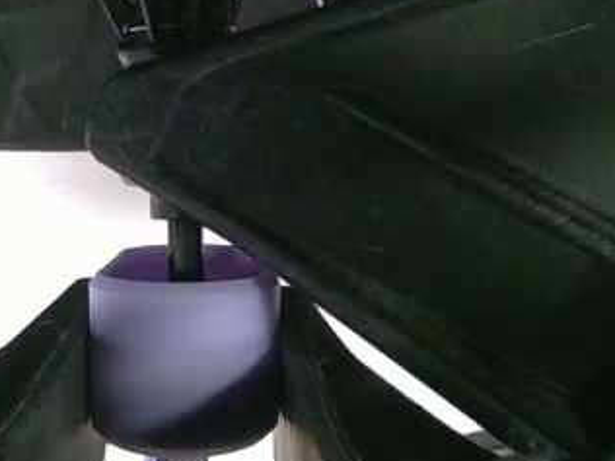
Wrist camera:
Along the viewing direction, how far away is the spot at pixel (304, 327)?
11.9 cm
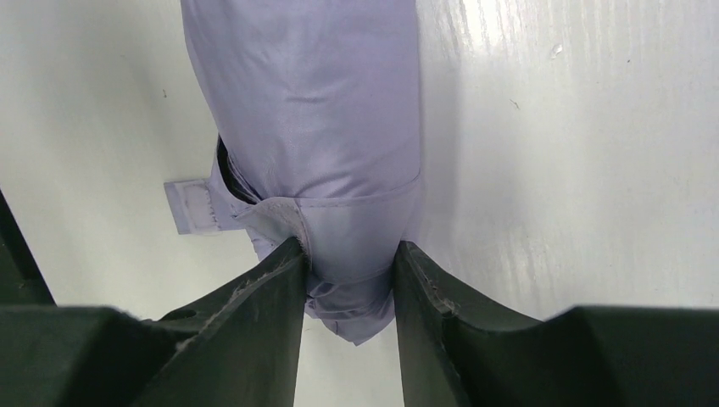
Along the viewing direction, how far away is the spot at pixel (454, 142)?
15.7 cm
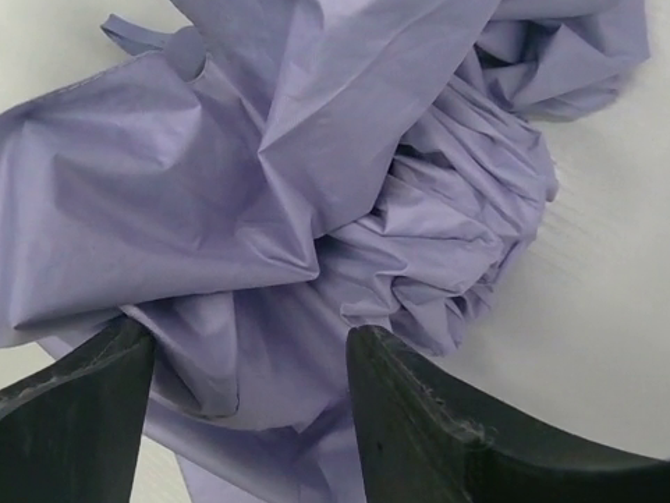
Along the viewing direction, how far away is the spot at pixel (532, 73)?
22.4 cm
